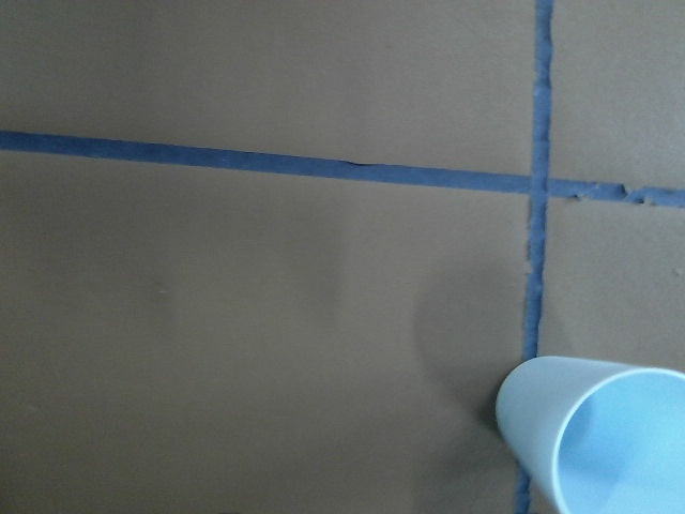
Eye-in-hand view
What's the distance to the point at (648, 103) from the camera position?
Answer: about 27.3 cm
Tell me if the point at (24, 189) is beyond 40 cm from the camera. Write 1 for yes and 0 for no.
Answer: 0
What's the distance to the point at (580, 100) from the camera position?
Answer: about 27.1 cm
